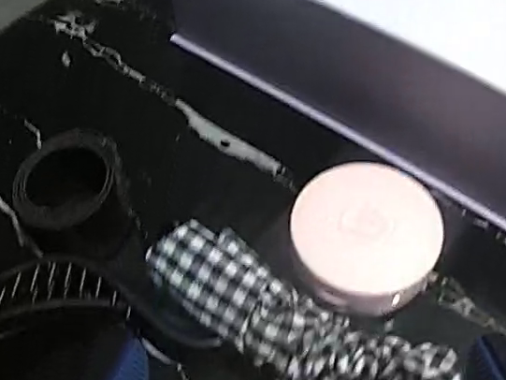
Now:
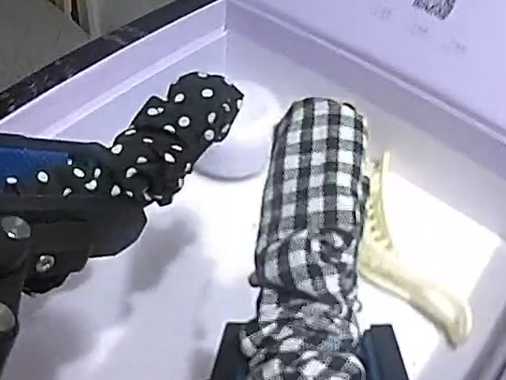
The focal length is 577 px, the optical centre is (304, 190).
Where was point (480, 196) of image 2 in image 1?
out of view
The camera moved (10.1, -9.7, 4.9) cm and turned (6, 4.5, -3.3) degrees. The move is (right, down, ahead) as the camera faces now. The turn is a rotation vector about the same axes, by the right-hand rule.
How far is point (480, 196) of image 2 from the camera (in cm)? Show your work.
Match in image 1: out of view, so can't triangulate
Depth ≈ 27.6 cm
